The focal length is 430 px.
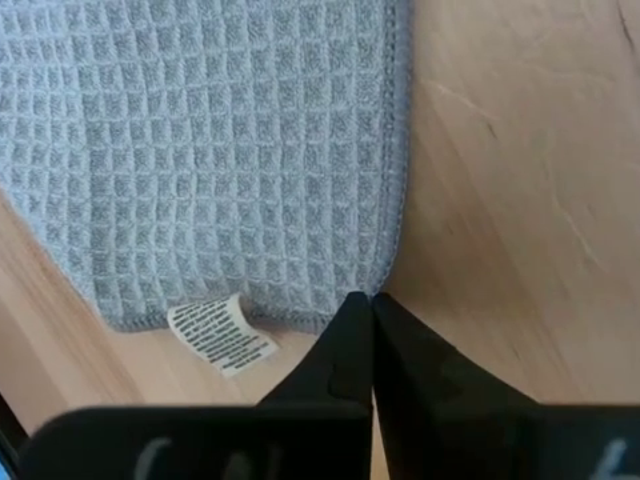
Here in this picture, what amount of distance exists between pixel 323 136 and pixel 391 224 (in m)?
0.026

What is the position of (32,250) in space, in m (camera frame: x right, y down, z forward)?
(-0.106, 0.004, 0.164)

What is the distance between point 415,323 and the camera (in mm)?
84

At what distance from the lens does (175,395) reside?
0.506 ft

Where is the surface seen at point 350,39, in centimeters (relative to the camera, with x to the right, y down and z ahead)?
(0.7, -4.3, 9.3)

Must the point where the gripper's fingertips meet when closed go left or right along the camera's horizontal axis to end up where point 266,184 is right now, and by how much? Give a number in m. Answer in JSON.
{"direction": "left", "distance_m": 0.028}

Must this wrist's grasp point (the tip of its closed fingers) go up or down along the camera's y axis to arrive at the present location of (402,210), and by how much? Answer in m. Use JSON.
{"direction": "up", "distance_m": 0.026}

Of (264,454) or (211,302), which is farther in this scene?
(211,302)

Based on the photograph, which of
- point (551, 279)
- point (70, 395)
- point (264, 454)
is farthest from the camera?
point (70, 395)

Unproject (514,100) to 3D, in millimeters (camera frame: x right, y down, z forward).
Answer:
(40, -28, 87)

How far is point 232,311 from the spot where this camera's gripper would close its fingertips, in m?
0.038

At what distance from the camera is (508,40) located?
8.4 centimetres

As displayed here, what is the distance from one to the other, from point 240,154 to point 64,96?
5.7 centimetres

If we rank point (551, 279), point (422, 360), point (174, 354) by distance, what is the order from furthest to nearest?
1. point (174, 354)
2. point (551, 279)
3. point (422, 360)

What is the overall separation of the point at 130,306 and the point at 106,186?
0.115 feet

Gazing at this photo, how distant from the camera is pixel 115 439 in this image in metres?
0.035

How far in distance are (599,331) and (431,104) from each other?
0.202 feet

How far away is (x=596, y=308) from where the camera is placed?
9.0 centimetres

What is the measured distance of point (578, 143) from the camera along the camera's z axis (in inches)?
3.31

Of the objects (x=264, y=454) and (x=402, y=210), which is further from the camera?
(x=402, y=210)

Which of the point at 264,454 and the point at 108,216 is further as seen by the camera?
the point at 108,216

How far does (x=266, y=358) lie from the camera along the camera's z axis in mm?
130

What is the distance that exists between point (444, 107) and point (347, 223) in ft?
0.111

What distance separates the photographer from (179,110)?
0.113 m

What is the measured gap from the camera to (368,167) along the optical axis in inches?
3.89

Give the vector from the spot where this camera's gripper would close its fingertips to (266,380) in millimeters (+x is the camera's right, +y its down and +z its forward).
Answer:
(-32, 25, 26)

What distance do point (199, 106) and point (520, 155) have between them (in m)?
0.078
